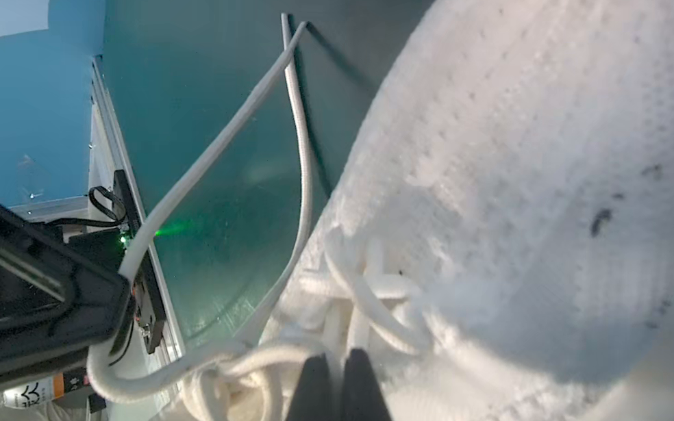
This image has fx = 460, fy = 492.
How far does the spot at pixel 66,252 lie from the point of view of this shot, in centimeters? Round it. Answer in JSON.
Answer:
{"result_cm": 13}
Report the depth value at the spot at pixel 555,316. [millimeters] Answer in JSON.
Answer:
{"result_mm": 93}
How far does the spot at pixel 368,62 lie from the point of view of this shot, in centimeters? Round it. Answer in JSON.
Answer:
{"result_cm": 16}
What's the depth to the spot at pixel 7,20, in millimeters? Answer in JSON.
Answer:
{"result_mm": 574}
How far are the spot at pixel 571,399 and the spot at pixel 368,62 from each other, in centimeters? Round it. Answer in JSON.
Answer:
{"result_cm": 11}
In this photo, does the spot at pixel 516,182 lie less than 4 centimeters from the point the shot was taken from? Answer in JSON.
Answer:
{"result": false}
